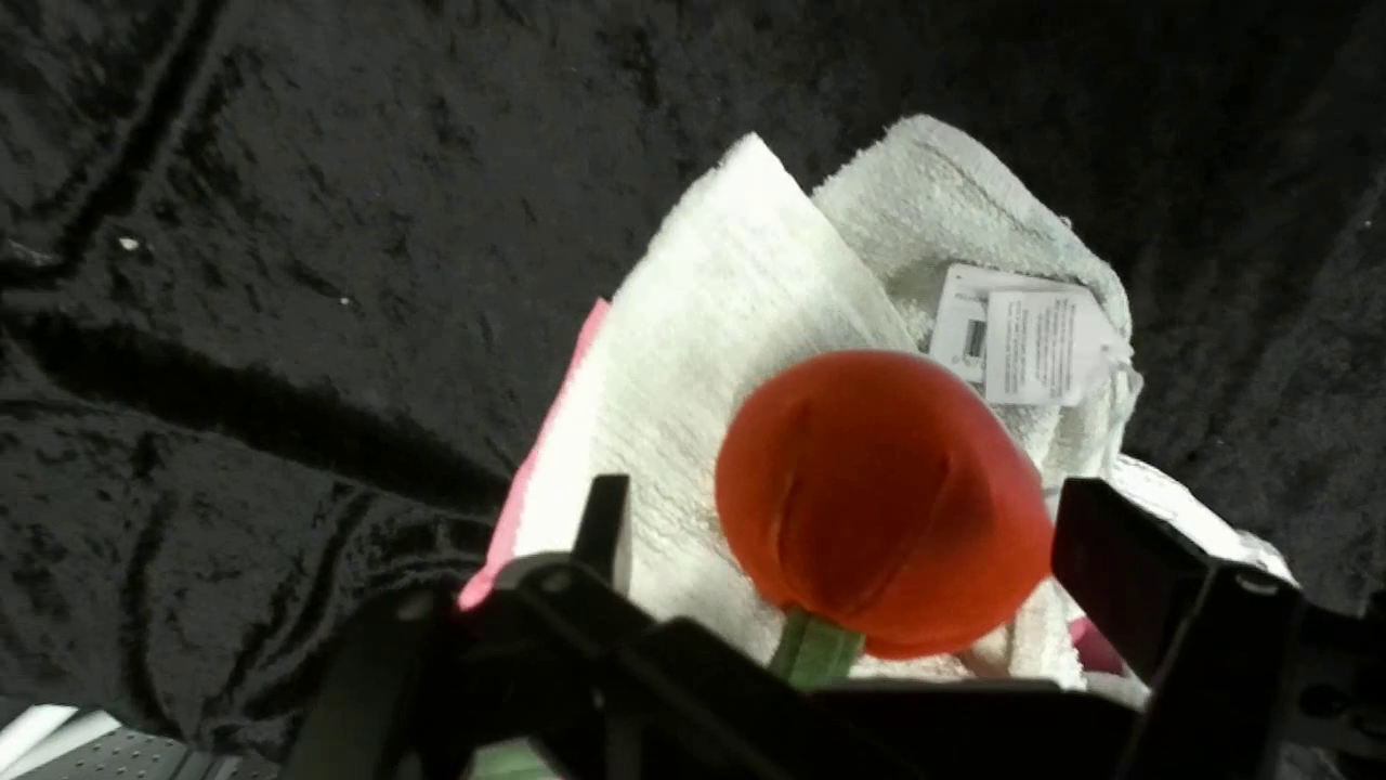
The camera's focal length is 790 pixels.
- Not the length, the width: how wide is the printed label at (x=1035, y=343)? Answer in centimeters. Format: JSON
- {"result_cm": 5.3}
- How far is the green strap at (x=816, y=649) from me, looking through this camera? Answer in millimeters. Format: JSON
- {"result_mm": 193}
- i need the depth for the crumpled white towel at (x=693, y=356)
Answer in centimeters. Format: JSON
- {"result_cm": 23.4}
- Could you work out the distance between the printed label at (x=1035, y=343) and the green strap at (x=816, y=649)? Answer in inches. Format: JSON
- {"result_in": 4.3}
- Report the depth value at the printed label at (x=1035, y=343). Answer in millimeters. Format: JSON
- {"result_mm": 231}
